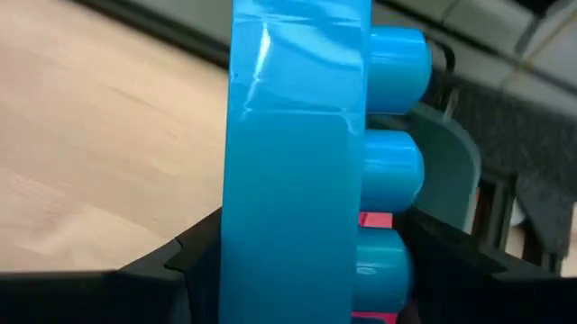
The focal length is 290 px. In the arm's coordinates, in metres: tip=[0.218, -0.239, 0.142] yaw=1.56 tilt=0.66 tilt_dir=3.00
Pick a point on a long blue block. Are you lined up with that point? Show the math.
Long blue block: at (297, 162)
Where the gripper would land if lowered straight down: (318, 212)
Offset right in the image ~ -0.012 m
Offset up in the image ~ 0.008 m
Image right, in the arm's axes = (cos(yaw), sin(yaw)) = (cos(1.56), sin(1.56)) = (0.011, 1.000)
Image up, in the arm's axes = (-sin(yaw), cos(yaw)) = (-1.000, 0.011)
Move = offset right * image right + offset up * image up = -0.012 * (0.011, 1.000) + 0.008 * (-1.000, 0.011) = (-0.008, -0.012) m
New position = tip + move = (0.218, -0.239) + (-0.008, -0.012) = (0.210, -0.251) m
Length of the move = sqrt((-0.008)**2 + (-0.012)**2) = 0.014 m
Lined up (within 0.02 m)? 0.014 < 0.02, so yes
